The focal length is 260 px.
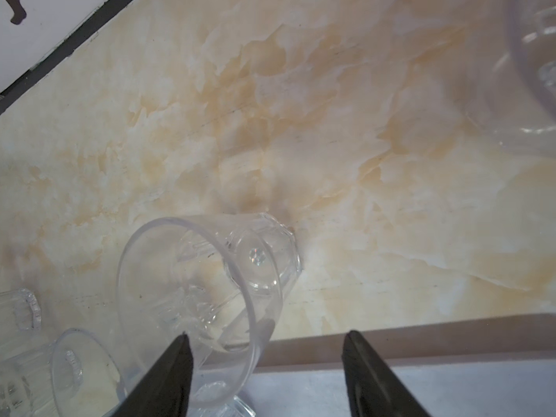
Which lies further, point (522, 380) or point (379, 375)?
point (522, 380)

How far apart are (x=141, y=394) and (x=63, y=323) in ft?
1.19

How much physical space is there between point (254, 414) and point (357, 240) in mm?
159

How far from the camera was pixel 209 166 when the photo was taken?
0.21 meters

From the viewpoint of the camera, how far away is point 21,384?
0.887ft

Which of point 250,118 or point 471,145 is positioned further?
point 250,118

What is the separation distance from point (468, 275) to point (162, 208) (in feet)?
0.76

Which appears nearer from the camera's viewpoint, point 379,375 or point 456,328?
point 379,375

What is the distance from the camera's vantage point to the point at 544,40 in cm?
12.9

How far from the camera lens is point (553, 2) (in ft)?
0.42

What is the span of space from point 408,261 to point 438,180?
0.05 meters

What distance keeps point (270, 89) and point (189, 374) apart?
0.17m

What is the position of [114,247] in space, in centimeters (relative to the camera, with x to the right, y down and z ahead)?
(-17.3, 3.8, 27.1)

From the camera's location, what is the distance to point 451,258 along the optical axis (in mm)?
155

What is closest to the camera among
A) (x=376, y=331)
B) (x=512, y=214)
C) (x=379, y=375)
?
(x=379, y=375)

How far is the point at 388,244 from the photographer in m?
0.17

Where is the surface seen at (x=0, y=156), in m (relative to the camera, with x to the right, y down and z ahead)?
(-0.393, -0.069, 0.350)

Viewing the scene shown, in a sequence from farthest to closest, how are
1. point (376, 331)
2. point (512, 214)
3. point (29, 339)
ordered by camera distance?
point (29, 339) > point (376, 331) > point (512, 214)

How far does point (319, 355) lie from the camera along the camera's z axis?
193mm

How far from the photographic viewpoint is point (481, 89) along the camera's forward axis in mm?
141

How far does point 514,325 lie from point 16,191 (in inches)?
20.70

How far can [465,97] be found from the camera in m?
0.14

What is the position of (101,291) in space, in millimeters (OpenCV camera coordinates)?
(-198, 86, 288)
